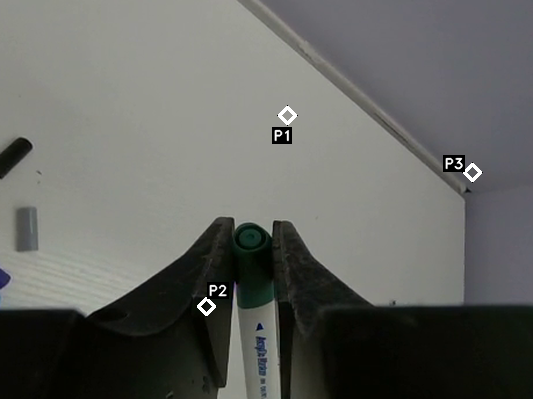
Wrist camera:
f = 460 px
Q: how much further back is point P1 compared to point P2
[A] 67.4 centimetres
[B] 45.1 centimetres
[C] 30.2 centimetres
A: B
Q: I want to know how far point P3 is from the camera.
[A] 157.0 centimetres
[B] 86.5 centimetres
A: B
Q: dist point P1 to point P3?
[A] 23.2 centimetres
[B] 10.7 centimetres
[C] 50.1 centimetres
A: C
